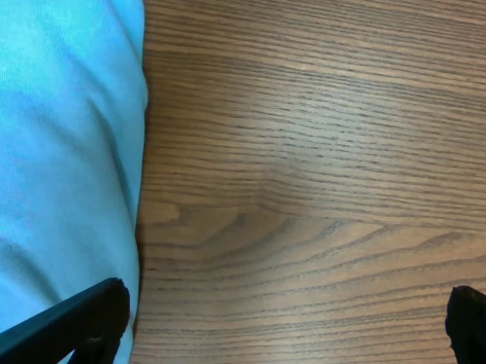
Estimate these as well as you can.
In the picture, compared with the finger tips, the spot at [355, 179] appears higher.
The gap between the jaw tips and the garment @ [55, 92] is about 16.2 cm.
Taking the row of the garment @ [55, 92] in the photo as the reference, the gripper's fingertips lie below it.
